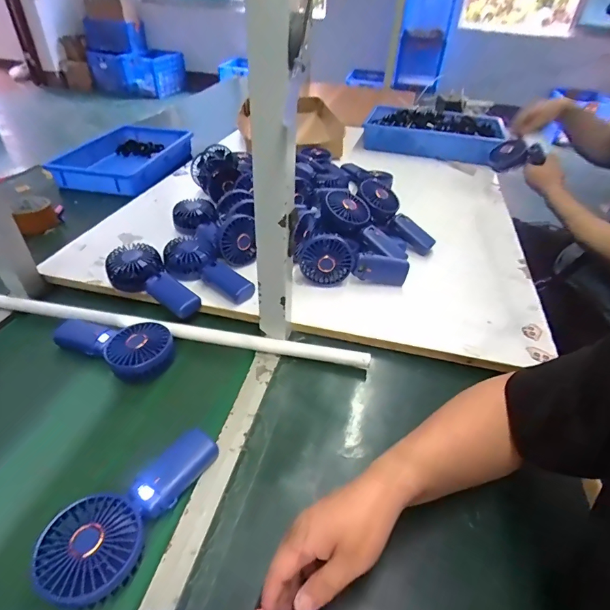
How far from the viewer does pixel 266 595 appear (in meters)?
0.304

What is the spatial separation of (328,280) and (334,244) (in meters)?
0.067

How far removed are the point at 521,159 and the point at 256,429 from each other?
37.38 inches

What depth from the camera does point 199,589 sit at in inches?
13.66

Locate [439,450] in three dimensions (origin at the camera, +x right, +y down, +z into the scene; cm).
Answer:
(12.5, 13.5, 36.5)

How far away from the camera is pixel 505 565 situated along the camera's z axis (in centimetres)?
37.8

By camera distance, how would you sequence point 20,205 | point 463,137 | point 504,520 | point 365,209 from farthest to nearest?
point 463,137
point 20,205
point 365,209
point 504,520

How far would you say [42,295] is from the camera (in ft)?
2.128

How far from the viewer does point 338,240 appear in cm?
62.3

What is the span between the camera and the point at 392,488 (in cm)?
34.1

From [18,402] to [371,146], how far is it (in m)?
1.080

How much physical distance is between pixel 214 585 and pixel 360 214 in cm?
58.5

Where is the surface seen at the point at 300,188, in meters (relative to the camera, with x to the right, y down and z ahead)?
(-0.009, -0.245, 0.823)

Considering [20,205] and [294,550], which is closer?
[294,550]

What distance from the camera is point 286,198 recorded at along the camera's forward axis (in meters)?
0.426

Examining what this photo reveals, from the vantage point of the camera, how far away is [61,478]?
445 millimetres

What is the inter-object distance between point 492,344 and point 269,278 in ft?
1.119

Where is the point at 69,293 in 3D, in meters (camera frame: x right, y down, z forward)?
(-0.397, -0.019, 0.660)

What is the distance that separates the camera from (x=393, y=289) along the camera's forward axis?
2.234 ft

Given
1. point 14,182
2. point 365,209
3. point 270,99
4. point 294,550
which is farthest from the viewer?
point 14,182

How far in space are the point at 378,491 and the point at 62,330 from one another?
19.41 inches

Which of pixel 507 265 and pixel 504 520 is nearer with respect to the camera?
pixel 504 520
